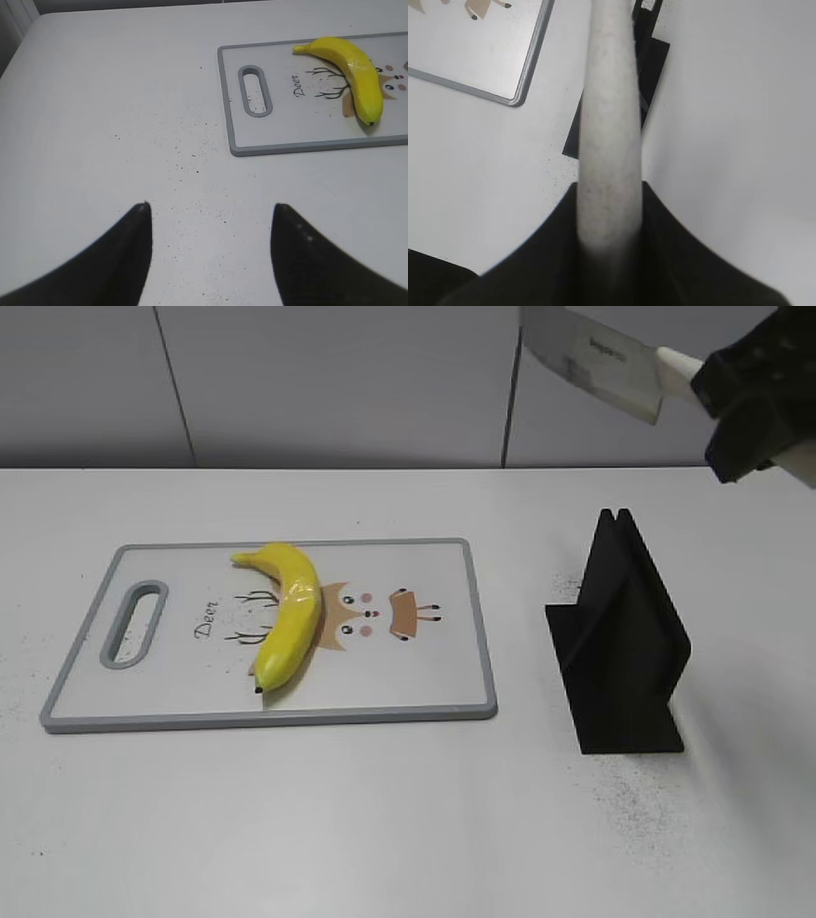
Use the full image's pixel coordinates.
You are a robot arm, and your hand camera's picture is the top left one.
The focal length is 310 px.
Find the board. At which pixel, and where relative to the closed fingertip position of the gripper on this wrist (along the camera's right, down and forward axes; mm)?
(300,130), offset (123, -49, 297)

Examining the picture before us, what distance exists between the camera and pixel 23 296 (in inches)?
2.46

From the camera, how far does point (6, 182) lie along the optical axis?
15.67 inches

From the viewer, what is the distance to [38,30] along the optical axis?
23.71 inches

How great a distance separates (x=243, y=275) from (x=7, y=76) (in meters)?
0.49

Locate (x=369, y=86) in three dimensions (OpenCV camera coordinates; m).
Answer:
(0.218, -0.076, 0.421)

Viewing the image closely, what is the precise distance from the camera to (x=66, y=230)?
1.165 ft

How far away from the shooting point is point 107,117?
457 mm

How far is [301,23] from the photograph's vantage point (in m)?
0.58

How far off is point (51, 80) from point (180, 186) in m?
0.30

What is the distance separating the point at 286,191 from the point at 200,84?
0.710 ft

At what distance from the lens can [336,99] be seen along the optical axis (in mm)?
448

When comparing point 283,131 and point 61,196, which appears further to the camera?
point 283,131

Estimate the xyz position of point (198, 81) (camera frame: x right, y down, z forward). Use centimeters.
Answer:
(-1.3, -9.8, 49.6)

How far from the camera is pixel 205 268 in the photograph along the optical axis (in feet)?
1.06

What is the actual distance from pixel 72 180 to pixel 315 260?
370 millimetres

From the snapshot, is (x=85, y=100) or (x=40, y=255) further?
(x=85, y=100)

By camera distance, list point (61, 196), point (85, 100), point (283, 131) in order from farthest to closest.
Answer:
point (85, 100) → point (283, 131) → point (61, 196)
